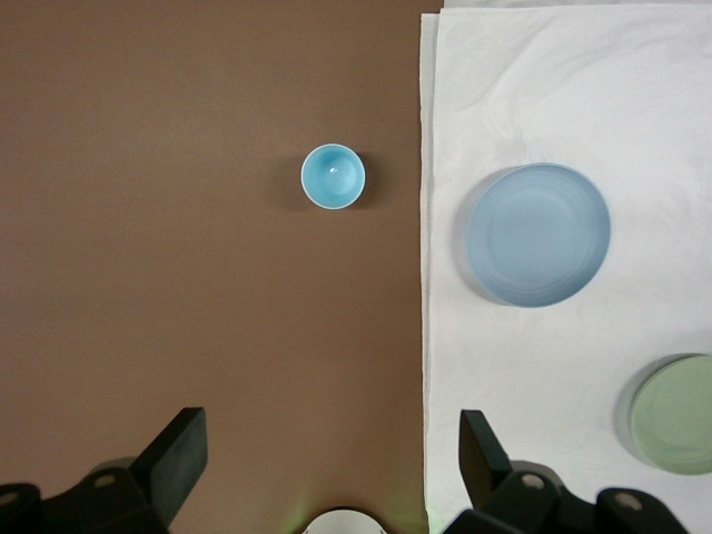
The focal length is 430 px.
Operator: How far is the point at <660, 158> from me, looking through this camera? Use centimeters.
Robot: 57.3 cm.
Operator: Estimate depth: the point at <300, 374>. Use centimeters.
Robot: 65.3 cm.
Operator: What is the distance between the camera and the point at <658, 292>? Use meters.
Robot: 0.611 m.
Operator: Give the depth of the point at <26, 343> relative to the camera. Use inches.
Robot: 25.6 in.
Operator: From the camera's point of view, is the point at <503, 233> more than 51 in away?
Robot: No.
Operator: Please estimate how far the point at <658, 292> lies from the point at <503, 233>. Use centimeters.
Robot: 24.3 cm.
